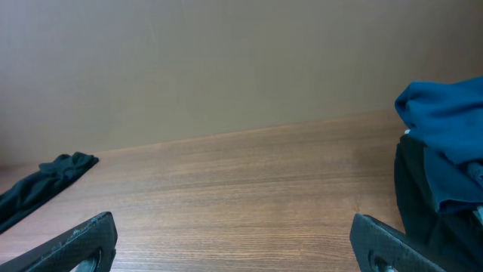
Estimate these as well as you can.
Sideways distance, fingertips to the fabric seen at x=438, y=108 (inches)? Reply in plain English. With respect to the gripper tips, the lateral displacement of the fabric seen at x=438, y=108 is 9.2 inches to the right.
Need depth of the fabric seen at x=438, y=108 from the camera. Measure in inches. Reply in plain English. From where the picture was taken, the fabric seen at x=438, y=108 is about 11.2 inches away.
